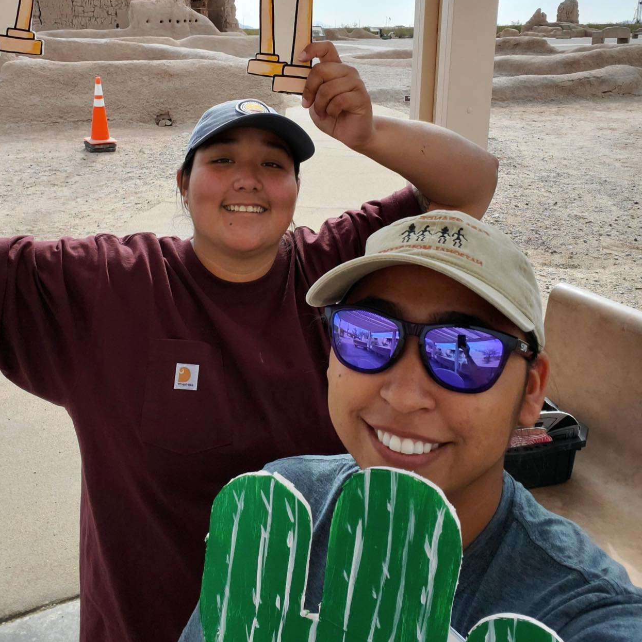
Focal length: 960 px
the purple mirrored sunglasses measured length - 159 mm.
